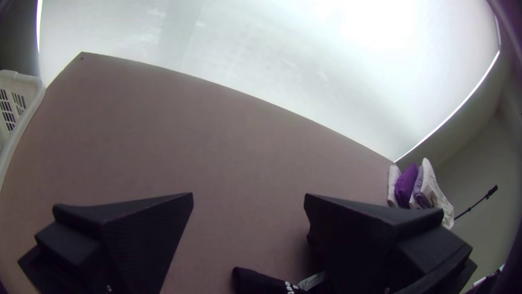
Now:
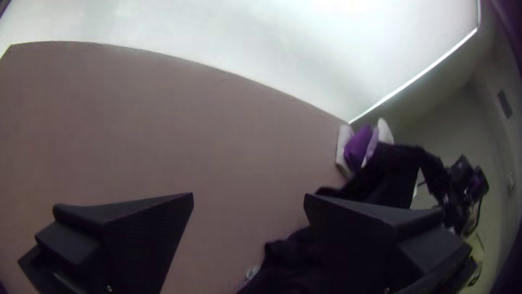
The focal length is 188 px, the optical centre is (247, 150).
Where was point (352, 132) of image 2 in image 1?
[399, 170]
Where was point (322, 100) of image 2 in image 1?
[373, 142]
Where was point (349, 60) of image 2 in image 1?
[397, 103]
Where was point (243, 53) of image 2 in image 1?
[311, 98]
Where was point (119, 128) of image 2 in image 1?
[230, 161]
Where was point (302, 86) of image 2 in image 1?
[357, 129]
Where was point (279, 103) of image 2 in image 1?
[344, 146]
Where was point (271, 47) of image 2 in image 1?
[334, 93]
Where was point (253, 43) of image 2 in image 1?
[320, 90]
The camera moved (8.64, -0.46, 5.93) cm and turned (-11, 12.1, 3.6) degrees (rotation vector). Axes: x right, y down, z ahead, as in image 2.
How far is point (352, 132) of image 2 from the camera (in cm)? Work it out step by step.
Same point in image 1: (399, 170)
Lens distortion: too large to triangulate
Depth ~ 61.1 cm
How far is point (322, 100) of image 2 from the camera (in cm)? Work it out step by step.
Same point in image 1: (373, 142)
Lens distortion: too large to triangulate
Depth ~ 80.2 cm
